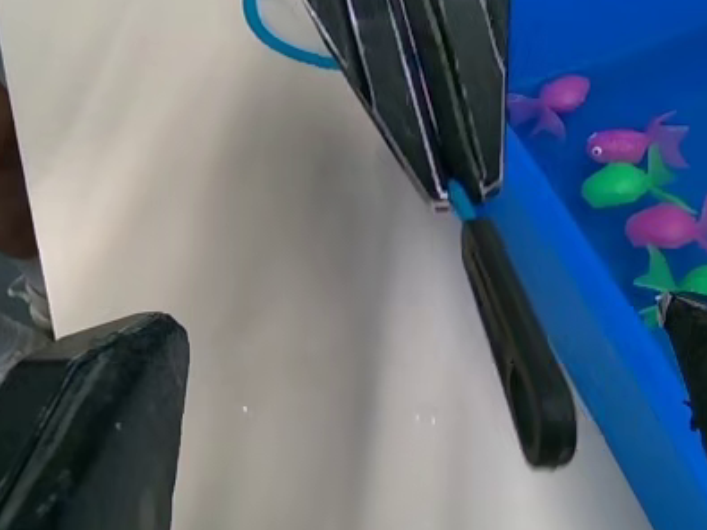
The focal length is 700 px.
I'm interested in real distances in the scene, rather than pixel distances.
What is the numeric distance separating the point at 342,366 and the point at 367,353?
0.036 ft

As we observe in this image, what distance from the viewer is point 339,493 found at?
248 millimetres

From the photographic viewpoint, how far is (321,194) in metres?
0.32

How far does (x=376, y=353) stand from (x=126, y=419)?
0.691ft

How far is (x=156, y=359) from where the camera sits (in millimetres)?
84

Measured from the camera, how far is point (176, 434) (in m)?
0.09

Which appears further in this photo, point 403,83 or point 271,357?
point 271,357

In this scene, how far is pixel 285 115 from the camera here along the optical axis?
354mm

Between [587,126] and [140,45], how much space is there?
26.3 cm

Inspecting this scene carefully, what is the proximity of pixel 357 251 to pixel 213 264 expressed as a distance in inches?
2.57

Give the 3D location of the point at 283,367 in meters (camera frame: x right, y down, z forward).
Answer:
(-0.028, 0.041, 0.283)

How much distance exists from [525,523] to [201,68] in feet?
0.94

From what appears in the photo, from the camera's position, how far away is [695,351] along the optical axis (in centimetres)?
9.2

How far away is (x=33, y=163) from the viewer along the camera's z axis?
371mm

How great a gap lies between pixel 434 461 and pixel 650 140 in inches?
6.09

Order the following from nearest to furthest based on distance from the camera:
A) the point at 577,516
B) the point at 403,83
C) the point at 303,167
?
the point at 403,83
the point at 577,516
the point at 303,167

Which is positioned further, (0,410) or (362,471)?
(362,471)

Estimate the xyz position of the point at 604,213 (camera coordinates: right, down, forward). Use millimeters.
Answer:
(97, -20, 268)

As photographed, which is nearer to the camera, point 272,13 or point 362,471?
point 362,471

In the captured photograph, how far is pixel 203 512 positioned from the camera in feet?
0.82

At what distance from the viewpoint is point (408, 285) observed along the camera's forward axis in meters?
0.29

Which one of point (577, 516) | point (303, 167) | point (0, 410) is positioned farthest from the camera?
point (303, 167)

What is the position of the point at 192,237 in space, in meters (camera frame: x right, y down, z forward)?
(-0.074, -0.013, 0.326)
